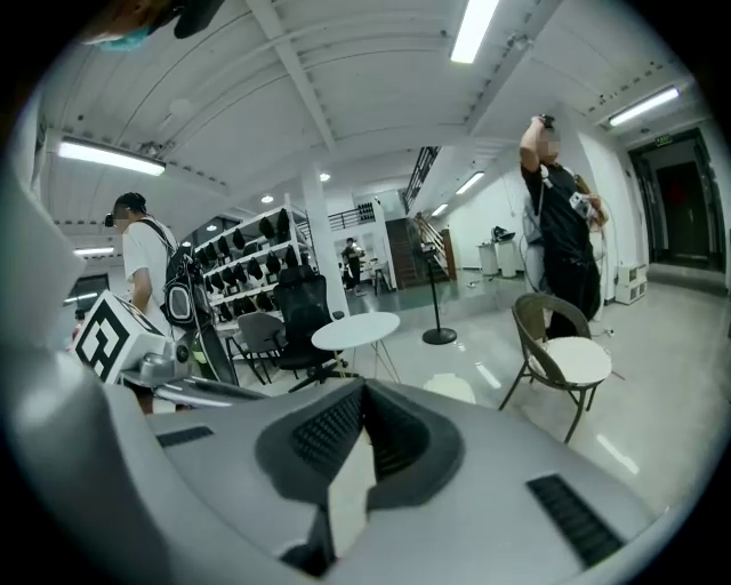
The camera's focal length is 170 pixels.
[INFO] the point at 396,359 minus the point at 475,369 depth: 1.8 feet
[INFO] distance between the point at 454,317 and the point at 417,342: 3.2 feet
[INFO] range to the point at 447,312: 8.9 feet
[INFO] the point at 496,384–the point at 475,369 distance: 0.9 feet
[INFO] the point at 454,317 depth: 8.9 feet
[INFO] nearest to cam (the point at 303,150|the point at 496,384): the point at 496,384
[INFO] camera range to the point at 417,342: 7.2 feet
[INFO] measured distance the point at 303,150 to the point at 447,312: 11.2 feet
